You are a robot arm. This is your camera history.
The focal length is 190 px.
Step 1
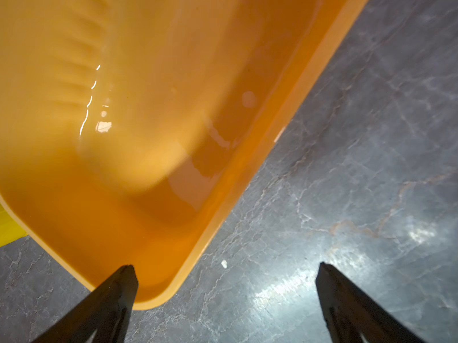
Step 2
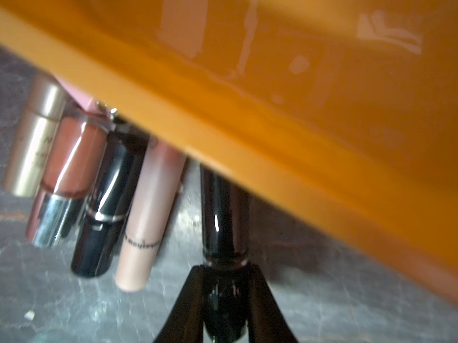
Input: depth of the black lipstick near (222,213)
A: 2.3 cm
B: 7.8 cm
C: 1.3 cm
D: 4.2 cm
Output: B
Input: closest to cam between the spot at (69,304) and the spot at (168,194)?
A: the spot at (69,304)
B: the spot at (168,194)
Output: B
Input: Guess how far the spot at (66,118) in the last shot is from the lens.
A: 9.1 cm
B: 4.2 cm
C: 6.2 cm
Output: A
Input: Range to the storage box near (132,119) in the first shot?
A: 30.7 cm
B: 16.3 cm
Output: B
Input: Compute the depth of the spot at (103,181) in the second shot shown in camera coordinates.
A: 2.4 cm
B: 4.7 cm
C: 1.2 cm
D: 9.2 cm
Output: D
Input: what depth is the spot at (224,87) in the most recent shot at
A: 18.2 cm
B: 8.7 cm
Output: B
